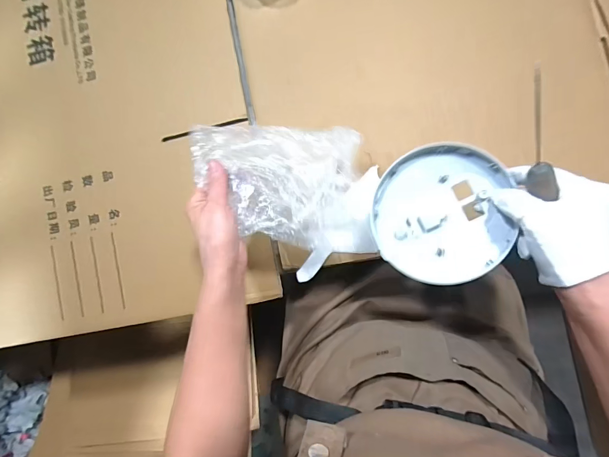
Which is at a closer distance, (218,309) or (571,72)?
(218,309)

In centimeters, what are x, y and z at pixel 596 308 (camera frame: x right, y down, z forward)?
(23.1, 6.3, 27.0)

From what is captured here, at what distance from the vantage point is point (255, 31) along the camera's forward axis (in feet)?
1.582

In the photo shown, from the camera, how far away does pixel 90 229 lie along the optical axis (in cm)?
52.0

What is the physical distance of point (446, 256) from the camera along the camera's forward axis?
349 millimetres

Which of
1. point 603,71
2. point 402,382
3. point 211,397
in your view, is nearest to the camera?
point 211,397

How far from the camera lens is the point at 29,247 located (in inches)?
21.03

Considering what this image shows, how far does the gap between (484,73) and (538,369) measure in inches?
16.06

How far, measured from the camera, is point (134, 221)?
524 mm

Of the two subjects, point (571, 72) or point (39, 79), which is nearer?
point (571, 72)

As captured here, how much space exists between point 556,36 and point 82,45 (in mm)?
673

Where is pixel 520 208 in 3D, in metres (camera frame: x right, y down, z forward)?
(0.184, -0.017, 0.291)

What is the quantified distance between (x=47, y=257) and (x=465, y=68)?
0.672 m

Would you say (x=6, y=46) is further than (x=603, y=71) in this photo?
Yes

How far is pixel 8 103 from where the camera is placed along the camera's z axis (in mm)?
540

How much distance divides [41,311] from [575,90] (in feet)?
2.727

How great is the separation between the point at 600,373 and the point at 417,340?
170mm

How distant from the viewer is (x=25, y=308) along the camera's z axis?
21.56 inches

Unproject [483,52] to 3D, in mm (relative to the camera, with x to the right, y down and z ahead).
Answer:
(239, -235, 455)

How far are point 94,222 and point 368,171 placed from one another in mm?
415

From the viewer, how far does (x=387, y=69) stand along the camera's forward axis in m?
0.474

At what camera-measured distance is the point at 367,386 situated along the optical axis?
14.83 inches

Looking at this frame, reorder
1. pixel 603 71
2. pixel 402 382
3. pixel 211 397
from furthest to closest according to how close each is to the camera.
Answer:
pixel 603 71 > pixel 402 382 > pixel 211 397
